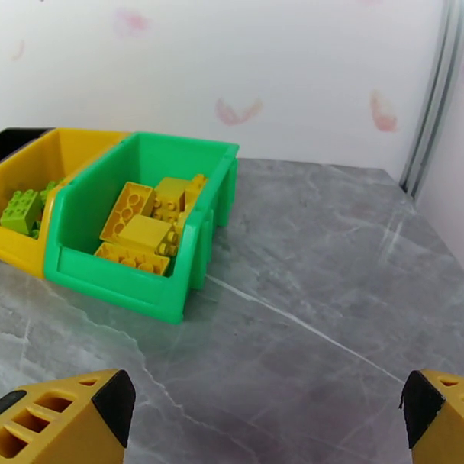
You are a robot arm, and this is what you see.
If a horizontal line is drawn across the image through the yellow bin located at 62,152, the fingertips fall below it.
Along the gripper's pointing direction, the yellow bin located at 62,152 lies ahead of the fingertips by 11.1 inches.
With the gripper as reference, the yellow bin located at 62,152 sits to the left.
